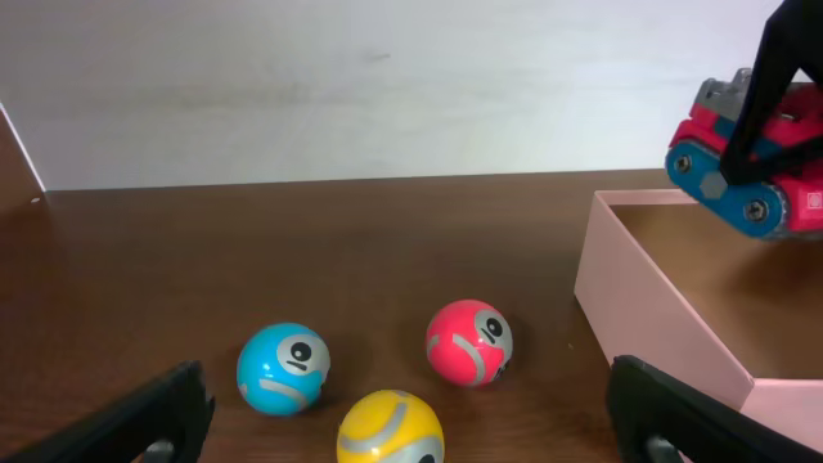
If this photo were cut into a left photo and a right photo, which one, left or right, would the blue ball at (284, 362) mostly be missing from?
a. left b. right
b
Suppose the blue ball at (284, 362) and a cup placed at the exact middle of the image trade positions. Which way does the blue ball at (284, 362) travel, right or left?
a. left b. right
b
